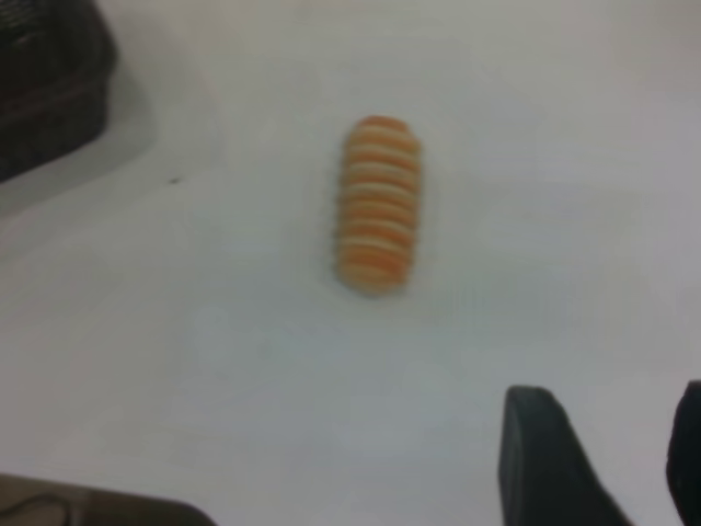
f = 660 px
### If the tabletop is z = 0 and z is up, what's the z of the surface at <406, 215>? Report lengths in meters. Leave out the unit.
0.036

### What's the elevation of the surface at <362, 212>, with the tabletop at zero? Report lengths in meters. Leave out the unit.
0.042

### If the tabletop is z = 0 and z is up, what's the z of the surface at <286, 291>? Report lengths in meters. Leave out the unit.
0.000

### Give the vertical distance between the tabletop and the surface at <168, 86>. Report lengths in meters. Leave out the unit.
0.000

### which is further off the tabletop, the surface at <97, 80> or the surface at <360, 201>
surface at <97, 80>

